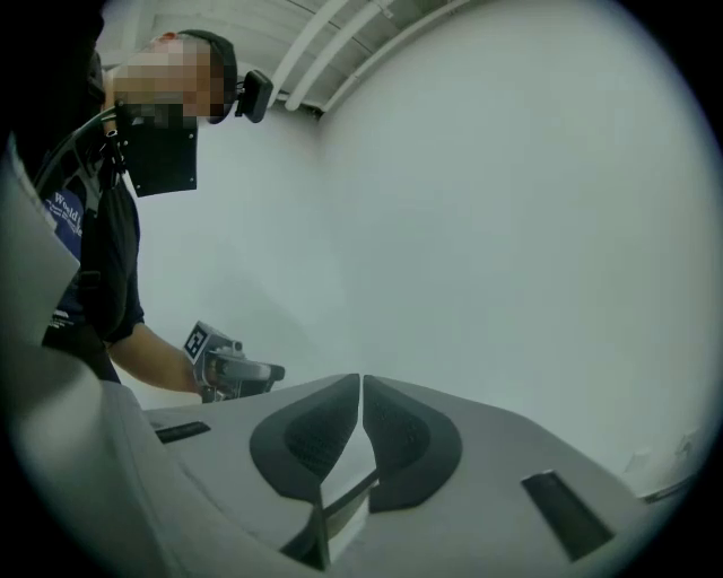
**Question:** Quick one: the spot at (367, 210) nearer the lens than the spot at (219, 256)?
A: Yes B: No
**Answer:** B: No

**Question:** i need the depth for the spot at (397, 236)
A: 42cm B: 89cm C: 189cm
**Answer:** B: 89cm

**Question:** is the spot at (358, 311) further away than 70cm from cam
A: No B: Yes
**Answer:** B: Yes

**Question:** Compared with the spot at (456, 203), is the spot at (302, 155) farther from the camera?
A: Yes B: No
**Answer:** A: Yes

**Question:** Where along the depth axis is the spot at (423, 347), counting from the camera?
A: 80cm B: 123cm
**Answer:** A: 80cm

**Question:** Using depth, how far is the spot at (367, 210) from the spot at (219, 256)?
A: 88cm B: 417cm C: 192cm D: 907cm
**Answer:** A: 88cm

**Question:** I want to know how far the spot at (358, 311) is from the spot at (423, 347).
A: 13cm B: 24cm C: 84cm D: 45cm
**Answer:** D: 45cm

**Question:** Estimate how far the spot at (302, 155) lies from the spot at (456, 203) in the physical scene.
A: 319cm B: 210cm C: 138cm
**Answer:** C: 138cm

